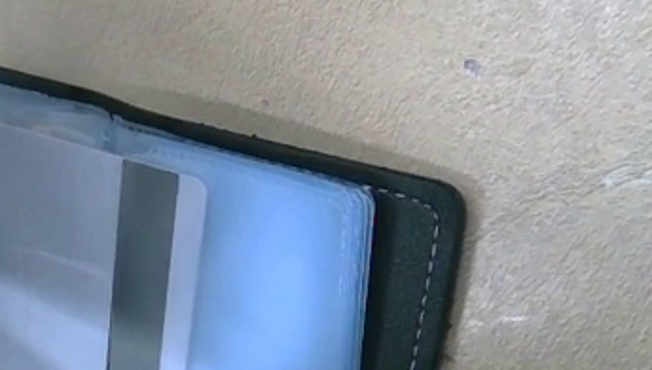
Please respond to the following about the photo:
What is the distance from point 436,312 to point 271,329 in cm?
3.2

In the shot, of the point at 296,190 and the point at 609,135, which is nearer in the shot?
the point at 609,135

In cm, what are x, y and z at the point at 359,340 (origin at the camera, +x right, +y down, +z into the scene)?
(0.6, 2.7, 14.2)

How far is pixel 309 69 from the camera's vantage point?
0.491 feet

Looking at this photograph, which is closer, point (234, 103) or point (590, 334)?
point (590, 334)

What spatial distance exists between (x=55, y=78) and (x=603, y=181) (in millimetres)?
129

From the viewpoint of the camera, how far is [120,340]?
165 mm

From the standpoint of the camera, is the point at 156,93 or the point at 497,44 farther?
the point at 156,93

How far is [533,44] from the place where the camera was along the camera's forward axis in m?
0.125

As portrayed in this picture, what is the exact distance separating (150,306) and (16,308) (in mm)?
37

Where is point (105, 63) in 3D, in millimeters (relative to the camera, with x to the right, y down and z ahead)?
(-49, -26, 182)

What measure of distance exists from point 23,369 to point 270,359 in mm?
65

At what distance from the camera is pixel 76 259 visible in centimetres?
16.6

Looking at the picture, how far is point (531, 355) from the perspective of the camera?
129 mm

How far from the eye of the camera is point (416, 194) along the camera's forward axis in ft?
0.445

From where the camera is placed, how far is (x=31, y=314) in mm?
174

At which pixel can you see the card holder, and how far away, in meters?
(417, 295), 0.136 meters

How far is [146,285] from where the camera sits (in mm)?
160
